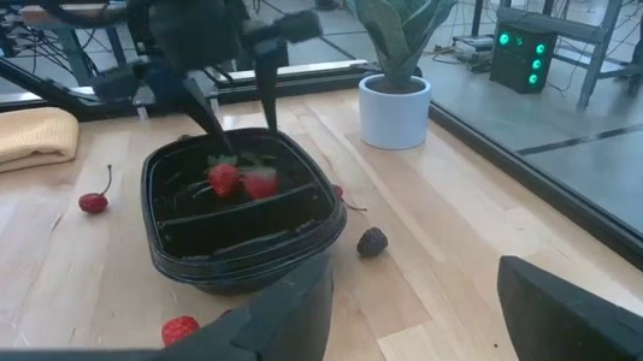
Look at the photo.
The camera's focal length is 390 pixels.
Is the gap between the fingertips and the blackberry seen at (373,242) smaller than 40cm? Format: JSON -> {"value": true}
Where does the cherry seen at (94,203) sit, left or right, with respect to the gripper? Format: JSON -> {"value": "left"}
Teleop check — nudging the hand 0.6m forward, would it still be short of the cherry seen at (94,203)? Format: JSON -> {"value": false}
